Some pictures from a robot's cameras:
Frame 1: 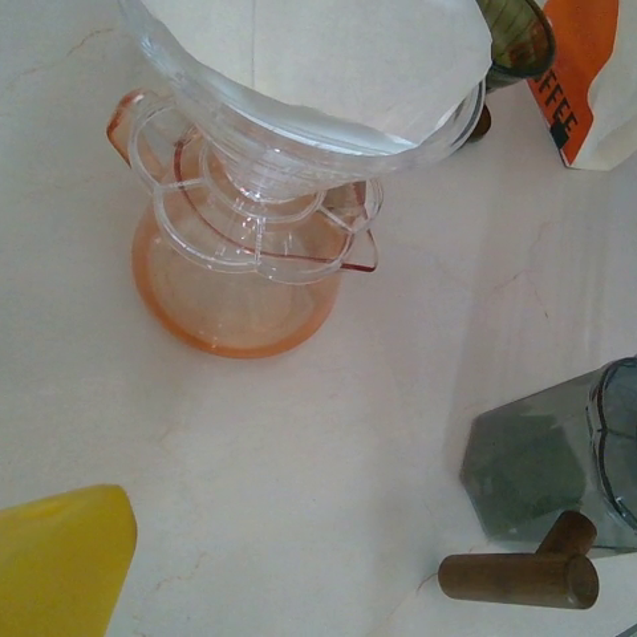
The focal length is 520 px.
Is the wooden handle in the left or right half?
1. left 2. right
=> 2
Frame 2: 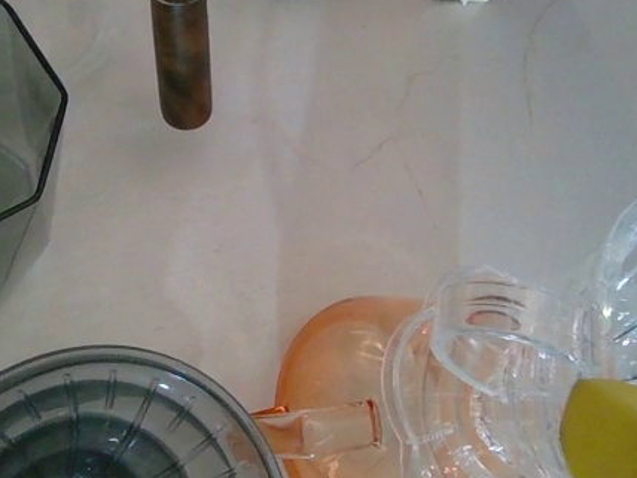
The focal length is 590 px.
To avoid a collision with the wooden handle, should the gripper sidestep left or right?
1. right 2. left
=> 1
